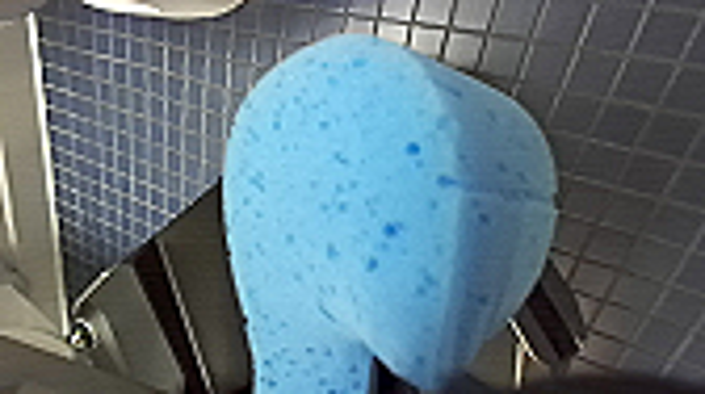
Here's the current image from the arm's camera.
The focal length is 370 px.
Pixel [681, 316] is at a depth of 48.8cm.
The distance from the camera to pixel [228, 98] is 69.1cm.
Given pixel [404, 27] and pixel [178, 194], the farther one from the lens is pixel [178, 194].
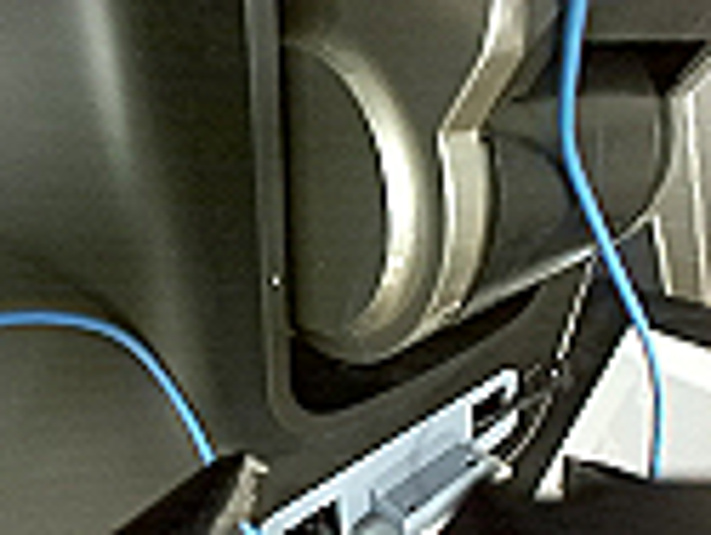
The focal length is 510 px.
Pixel [162, 293] is at a depth of 18.3cm.
The distance from the camera to pixel [190, 184] is 17.2cm.
Given pixel [691, 327] and pixel [54, 441], the farther one from the lens is pixel [691, 327].
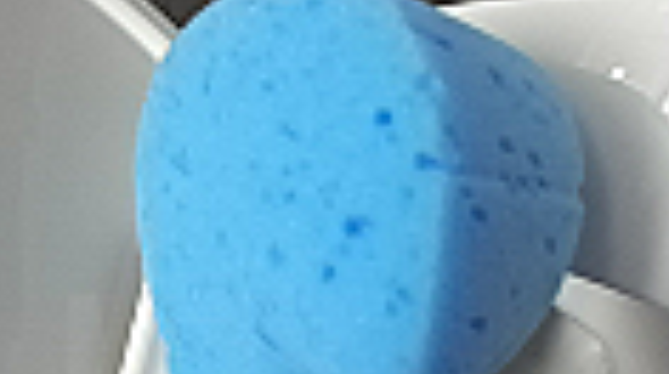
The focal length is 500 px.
Pixel [609, 178] is at a depth of 14.7cm.
The distance from the camera to pixel [110, 42] is 22.5cm.
Given pixel [82, 138] and pixel [637, 42], the farther one from the lens is pixel [82, 138].
